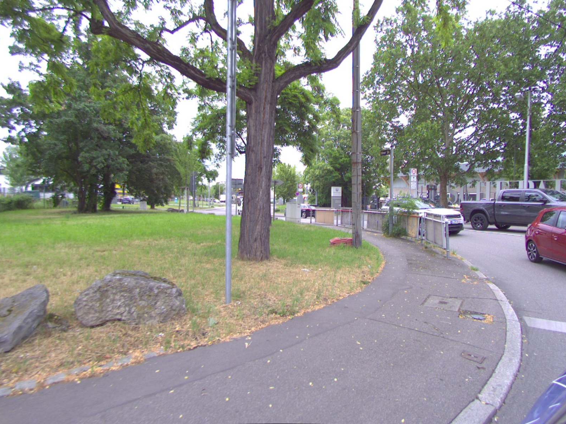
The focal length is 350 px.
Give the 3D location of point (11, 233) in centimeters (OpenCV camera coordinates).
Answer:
(-871, 67, 1123)

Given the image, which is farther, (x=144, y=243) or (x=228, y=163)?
(x=144, y=243)

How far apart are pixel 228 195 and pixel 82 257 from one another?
4371 millimetres

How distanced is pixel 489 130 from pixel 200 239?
33949 millimetres

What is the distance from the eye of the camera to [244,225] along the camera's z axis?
7.52 metres

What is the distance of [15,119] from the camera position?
21000 millimetres

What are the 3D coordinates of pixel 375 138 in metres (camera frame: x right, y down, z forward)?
(10.23, -7.85, 38.91)

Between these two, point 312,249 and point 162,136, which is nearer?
point 312,249

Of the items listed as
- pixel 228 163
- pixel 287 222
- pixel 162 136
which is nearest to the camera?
pixel 228 163

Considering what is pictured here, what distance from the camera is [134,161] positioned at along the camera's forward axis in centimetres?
2778

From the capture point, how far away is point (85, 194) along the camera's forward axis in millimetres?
27929

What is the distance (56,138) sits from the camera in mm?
23098

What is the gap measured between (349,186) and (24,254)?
38.0 m

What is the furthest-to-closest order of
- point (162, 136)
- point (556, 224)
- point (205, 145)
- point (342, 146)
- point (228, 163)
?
point (342, 146) → point (162, 136) → point (205, 145) → point (556, 224) → point (228, 163)

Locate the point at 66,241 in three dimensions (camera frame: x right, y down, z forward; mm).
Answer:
(-5748, 760, 9321)

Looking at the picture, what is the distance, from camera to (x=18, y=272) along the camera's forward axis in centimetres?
586

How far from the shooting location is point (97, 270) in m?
6.05

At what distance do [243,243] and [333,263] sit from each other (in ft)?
6.54

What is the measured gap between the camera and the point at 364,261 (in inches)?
313

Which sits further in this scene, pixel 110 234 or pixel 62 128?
pixel 62 128

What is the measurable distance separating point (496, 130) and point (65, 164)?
36.8 m

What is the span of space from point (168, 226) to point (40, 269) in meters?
8.60

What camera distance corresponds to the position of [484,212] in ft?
55.8
